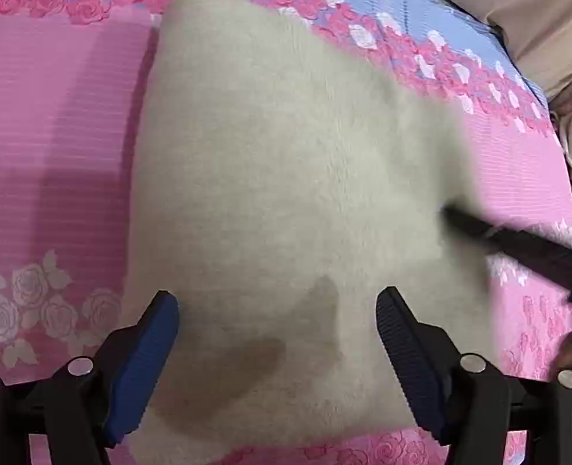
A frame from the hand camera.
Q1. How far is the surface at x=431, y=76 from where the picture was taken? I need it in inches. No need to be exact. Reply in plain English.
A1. Approximately 15 in.

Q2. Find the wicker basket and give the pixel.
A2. I can't answer that: there isn't a wicker basket in the photo.

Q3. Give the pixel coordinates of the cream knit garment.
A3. x=289, y=193

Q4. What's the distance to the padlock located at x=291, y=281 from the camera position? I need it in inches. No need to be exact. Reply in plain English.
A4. I can't find the padlock in this picture.

